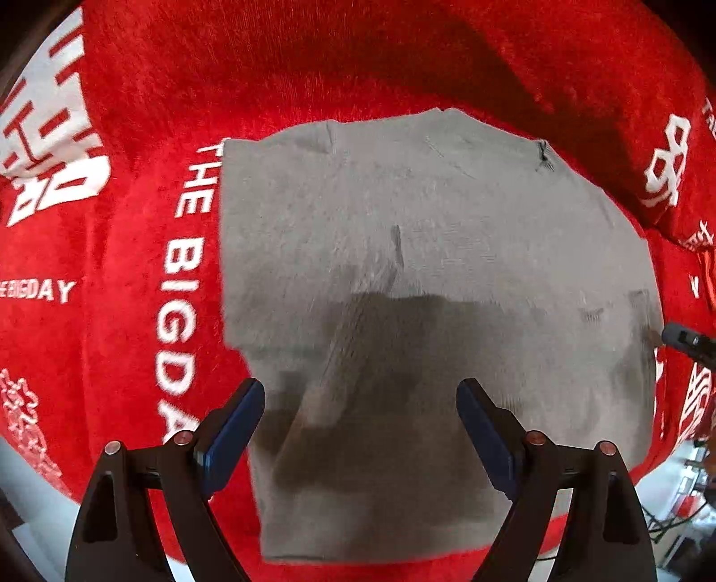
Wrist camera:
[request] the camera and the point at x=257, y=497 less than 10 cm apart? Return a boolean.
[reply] false
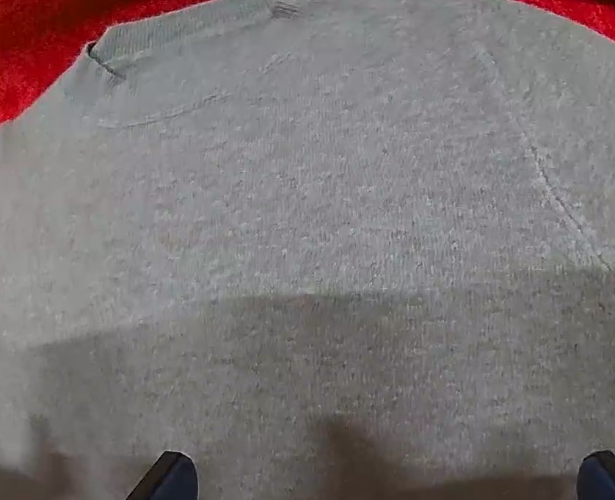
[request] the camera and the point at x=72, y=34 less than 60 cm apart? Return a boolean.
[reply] true
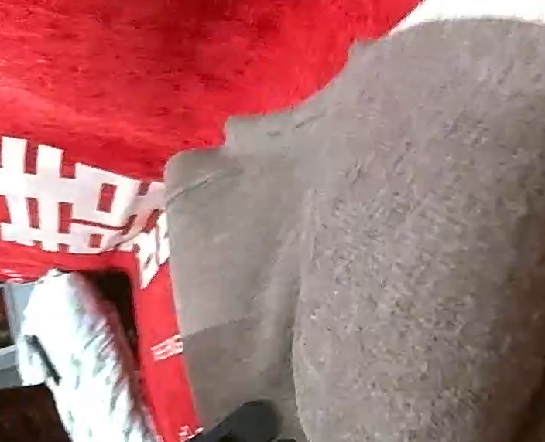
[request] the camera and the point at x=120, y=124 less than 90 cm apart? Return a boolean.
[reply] true
